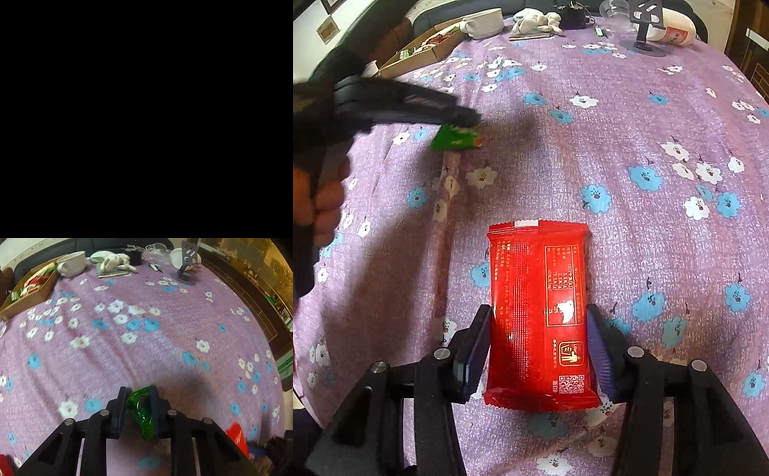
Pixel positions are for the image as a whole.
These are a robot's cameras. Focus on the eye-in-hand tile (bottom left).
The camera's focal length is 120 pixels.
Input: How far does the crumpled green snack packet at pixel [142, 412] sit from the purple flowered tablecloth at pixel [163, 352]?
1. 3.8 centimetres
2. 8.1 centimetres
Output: 2
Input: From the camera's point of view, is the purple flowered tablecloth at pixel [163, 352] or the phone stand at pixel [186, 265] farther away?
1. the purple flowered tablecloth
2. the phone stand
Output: 2
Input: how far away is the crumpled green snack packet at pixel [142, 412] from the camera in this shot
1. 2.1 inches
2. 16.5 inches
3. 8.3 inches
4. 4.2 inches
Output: 4
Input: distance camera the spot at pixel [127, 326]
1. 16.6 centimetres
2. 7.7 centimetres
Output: 1
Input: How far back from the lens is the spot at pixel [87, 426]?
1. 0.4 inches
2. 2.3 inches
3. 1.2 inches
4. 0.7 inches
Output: 2
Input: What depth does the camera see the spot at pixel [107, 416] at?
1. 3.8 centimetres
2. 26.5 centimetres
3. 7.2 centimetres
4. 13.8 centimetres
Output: 3
